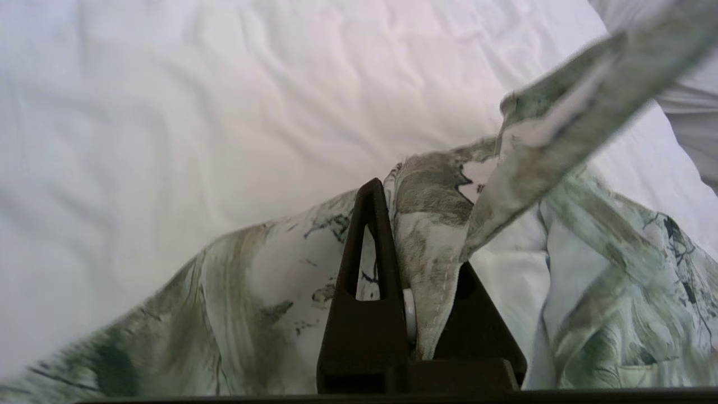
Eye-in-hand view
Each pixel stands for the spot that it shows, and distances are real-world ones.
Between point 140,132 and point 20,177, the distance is seven centimetres.
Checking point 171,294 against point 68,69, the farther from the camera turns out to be point 68,69.
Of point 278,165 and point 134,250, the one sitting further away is point 278,165.
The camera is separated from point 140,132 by twenty-four centimetres.
